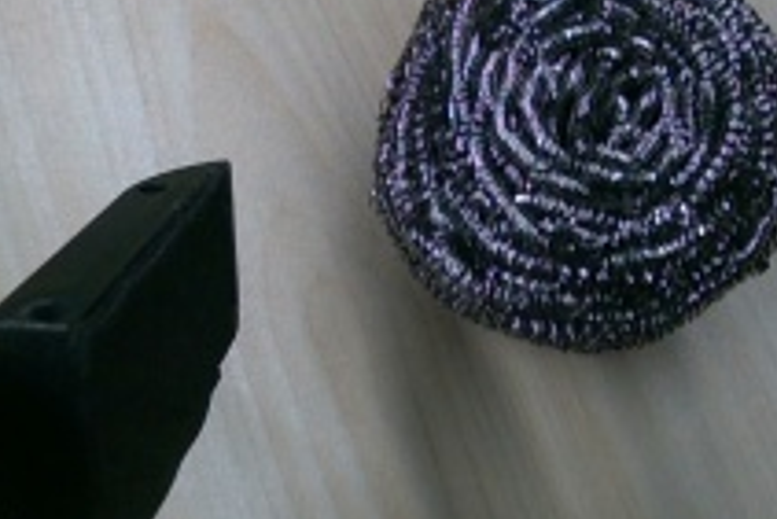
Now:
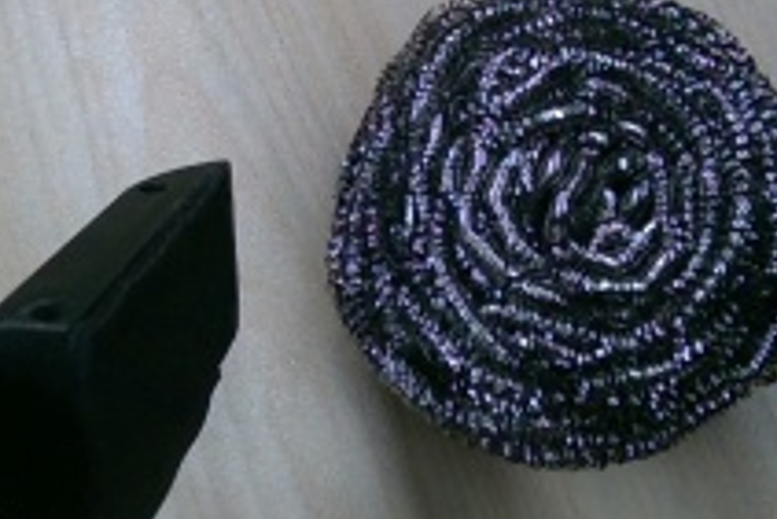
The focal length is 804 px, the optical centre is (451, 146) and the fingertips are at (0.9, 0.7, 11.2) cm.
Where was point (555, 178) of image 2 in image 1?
[577, 86]
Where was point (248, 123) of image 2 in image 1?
[289, 72]
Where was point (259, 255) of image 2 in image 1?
[301, 190]
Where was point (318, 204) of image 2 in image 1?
[352, 140]
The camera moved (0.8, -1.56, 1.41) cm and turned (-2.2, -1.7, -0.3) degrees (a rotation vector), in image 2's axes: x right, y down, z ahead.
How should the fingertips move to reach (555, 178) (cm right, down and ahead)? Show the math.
Same point in image 1: (577, 86)
Lens distortion: small
Corrected for the turn = (577, 86) rotated by (2.2, 1.7, 0.3) degrees = (602, 55)
Disparity in y = 55 - 178 = -123 px
Pixels from centre = 55 - 146 = -91 px
Depth = (focal length * move down - pixels from centre * move ahead) / disparity = (804 * (-1.56) - (-91) * 1.41) / (-123) = (-1254.24 - (-128.31)) / (-123) = -1125.93 / (-123) = 9.2 cm
Right of the camera = (x - centre x) * depth / focal length = (555 - 451) * 9.2 / 804 = 1.2 cm
Down from the camera = (y - centre y) * depth / focal length = (178 - 146) * 9.2 / 804 = 0.4 cm
From the fingertips = (right, down, depth) - fingertips = (1.2, 0.4, 9.2) - (0.9, 0.7, 11.2) = (0.3, -0.3, -2.0) cm
Between the fingers? yes
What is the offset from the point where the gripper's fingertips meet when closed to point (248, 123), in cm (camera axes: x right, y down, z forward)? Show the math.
Same point in image 1: (289, 72)
Lens distortion: small
Corrected for the turn = (289, 72) rotated by (2.2, 1.7, 0.3) degrees = (314, 40)
Disparity in y = 40 - 123 = -83 px
Pixels from centre = 40 - 146 = -106 px
Depth = (focal length * move down - pixels from centre * move ahead) / disparity = (804 * (-1.56) - (-106) * 1.41) / (-83) = (-1254.24 - (-149.46)) / (-83) = -1104.78 / (-83) = 13.3 cm
Right of the camera = (x - centre x) * depth / focal length = (248 - 451) * 13.3 / 804 = -3.4 cm
Down from the camera = (y - centre y) * depth / focal length = (123 - 146) * 13.3 / 804 = -0.4 cm
From the fingertips = (right, down, depth) - fingertips = (-3.4, -0.4, 13.3) - (0.9, 0.7, 11.2) = (-4.3, -1.1, 2.1) cm
Between the fingers? no
